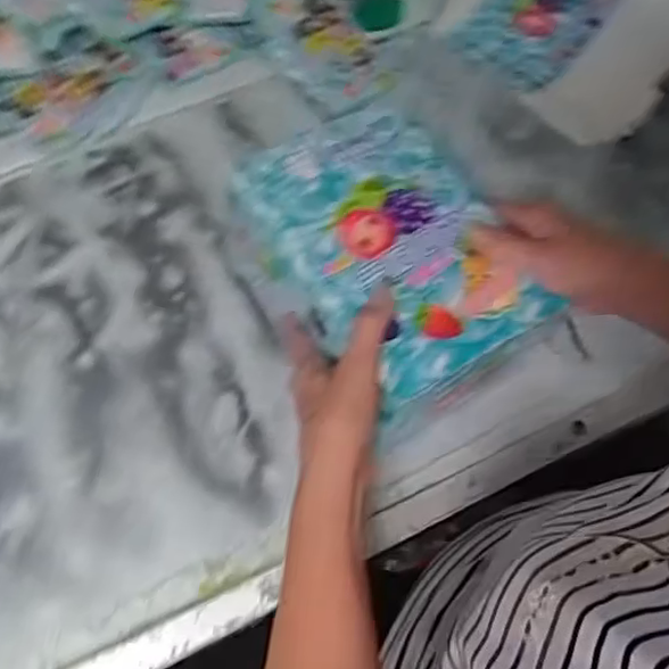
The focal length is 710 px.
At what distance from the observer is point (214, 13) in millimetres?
686

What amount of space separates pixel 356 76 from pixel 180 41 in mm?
176

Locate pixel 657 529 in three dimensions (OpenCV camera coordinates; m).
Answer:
(0.150, 0.091, 0.330)

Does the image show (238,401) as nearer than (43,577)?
No

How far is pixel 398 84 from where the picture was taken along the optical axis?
0.703 m

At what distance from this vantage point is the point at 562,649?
0.880ft

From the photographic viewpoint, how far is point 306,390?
45.3cm

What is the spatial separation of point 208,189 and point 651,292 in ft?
1.266

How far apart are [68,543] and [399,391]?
0.266 m

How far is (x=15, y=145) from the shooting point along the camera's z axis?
0.644 m

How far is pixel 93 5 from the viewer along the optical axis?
2.207 feet

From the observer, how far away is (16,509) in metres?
0.520

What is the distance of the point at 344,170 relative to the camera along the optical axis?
0.514 m

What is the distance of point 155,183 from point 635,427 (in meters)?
0.465

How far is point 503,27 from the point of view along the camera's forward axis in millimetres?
720

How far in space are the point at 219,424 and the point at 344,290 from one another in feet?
0.553

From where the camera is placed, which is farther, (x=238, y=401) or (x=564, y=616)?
(x=238, y=401)

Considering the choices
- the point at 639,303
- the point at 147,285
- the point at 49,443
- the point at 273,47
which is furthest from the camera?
the point at 273,47

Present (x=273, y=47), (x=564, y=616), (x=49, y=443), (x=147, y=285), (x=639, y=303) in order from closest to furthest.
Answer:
(x=564, y=616) < (x=639, y=303) < (x=49, y=443) < (x=147, y=285) < (x=273, y=47)

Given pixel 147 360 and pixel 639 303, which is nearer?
pixel 639 303

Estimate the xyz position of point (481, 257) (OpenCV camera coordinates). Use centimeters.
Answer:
(10.2, -5.3, 49.2)

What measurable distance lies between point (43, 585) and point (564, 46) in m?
0.673

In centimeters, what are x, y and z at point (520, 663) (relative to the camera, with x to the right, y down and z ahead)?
(7.4, 13.2, 28.5)
